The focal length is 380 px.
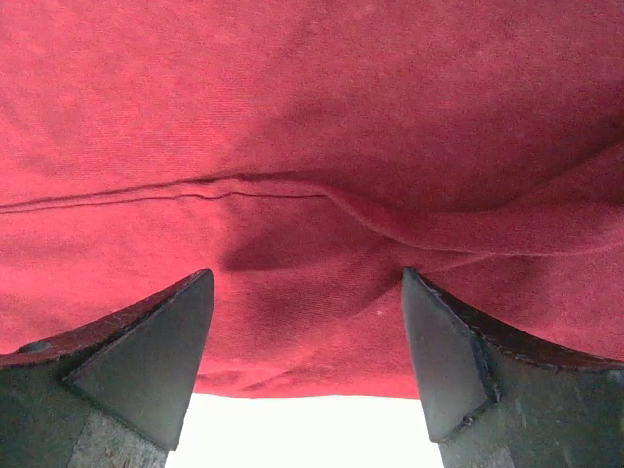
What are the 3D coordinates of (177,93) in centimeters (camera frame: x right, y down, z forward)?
(-4.8, -4.7, 12.9)

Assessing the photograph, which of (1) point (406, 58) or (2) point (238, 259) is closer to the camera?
(1) point (406, 58)

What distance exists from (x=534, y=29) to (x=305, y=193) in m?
0.083

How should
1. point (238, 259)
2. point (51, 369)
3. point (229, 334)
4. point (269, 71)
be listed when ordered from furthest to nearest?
point (229, 334) > point (238, 259) > point (269, 71) > point (51, 369)

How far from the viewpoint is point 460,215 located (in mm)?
130

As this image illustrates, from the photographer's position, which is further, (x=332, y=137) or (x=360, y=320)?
(x=360, y=320)

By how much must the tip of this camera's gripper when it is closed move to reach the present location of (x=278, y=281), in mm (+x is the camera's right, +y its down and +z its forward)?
(-12, 2, 13)

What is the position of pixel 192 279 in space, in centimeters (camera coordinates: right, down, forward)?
(-4.3, 1.6, 13.0)

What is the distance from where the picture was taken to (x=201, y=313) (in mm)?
133

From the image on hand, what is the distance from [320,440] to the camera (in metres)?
0.217

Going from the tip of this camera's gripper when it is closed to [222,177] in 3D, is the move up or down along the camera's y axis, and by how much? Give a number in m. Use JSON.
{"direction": "up", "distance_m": 0.039}

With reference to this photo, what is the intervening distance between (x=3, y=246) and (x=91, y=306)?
0.049 m

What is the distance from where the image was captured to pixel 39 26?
12.6cm

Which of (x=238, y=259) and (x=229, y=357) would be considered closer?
(x=238, y=259)

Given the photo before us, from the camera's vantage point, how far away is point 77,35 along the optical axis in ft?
0.411

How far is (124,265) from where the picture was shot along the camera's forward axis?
0.571 feet

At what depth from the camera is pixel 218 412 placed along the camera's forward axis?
22.1cm

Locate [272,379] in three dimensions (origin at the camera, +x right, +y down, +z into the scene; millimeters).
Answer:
(-24, 75, 194)

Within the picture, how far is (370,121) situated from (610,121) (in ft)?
0.226

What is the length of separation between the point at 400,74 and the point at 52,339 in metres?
0.112

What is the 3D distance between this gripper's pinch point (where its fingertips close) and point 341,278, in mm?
15

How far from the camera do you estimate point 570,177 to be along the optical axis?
0.381ft

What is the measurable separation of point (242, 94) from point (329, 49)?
0.032 metres

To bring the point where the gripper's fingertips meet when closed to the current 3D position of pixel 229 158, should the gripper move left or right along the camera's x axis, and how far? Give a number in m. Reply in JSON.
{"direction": "left", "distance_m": 0.027}

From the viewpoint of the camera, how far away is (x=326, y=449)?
221 millimetres

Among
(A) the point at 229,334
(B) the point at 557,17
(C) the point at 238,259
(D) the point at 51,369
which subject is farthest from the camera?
(A) the point at 229,334

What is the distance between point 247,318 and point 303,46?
0.117 metres
